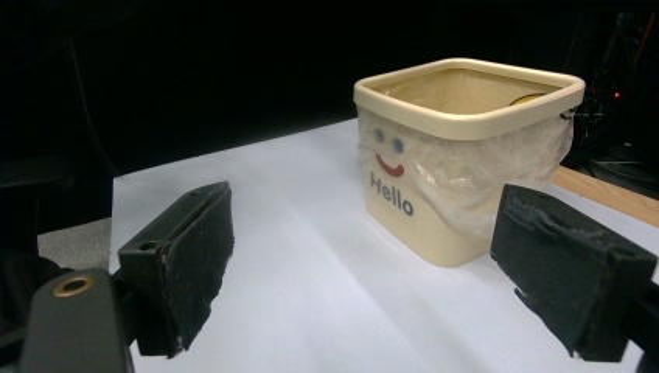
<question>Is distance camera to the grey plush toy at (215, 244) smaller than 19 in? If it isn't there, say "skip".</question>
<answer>skip</answer>
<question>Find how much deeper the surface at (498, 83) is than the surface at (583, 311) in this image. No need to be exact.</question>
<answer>Roughly 11 in.</answer>
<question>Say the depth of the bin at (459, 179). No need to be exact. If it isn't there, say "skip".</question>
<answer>Roughly 10 in.</answer>
